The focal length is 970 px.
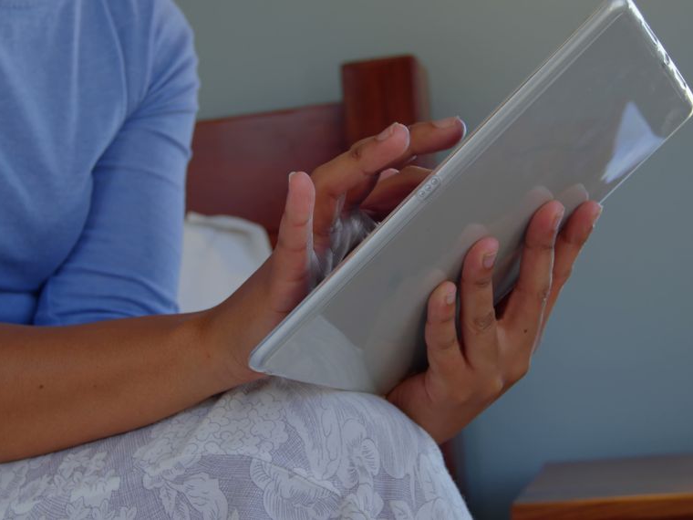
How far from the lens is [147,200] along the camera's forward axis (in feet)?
3.22

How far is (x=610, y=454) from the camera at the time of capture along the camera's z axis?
1.82 m

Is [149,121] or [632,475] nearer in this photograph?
[149,121]

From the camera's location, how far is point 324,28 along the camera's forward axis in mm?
2025

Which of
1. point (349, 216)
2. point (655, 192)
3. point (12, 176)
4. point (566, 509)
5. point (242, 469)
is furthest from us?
point (655, 192)

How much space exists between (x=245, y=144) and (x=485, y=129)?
1.47 m

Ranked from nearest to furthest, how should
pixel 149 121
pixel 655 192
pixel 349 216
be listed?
1. pixel 349 216
2. pixel 149 121
3. pixel 655 192

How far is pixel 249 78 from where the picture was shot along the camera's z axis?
208cm

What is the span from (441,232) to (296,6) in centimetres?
159

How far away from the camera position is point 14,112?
2.92ft

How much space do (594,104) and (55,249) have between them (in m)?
0.56

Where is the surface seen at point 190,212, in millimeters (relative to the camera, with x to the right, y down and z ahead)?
(-315, -97, 1960)

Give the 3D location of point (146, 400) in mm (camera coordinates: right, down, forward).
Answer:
(-120, 85, 584)

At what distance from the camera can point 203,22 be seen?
6.95 feet

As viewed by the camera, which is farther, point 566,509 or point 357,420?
point 566,509

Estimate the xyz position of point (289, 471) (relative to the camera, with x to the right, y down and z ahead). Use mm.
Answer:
(-30, 111, 508)

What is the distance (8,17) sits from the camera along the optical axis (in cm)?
91

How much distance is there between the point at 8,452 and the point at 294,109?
1.40 m

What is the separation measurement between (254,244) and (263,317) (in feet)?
3.98

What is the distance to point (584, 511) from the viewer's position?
4.38ft

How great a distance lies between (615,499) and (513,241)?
81 cm

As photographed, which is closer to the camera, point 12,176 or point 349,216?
point 349,216

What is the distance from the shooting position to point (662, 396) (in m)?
1.79
